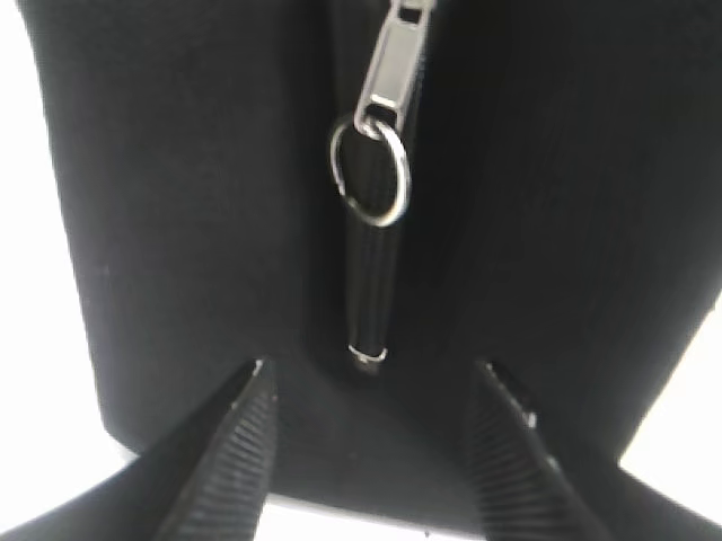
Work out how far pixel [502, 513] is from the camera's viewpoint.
~3.8 inches
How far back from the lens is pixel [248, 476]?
~3.8 inches
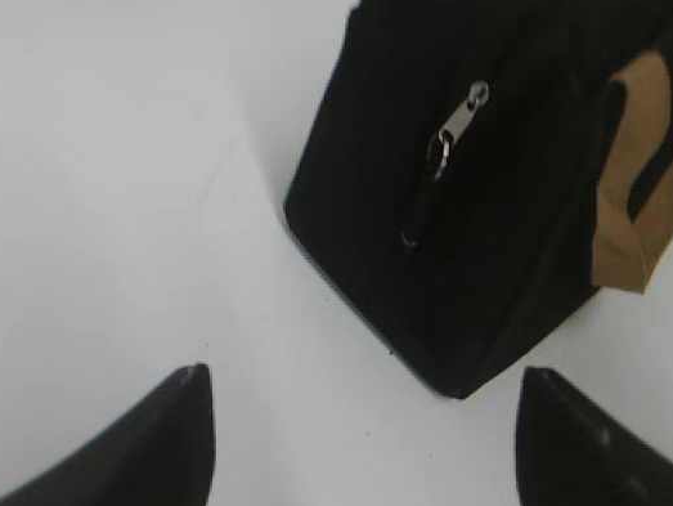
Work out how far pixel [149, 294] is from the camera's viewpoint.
~12.7 inches
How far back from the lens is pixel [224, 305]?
~12.7 inches
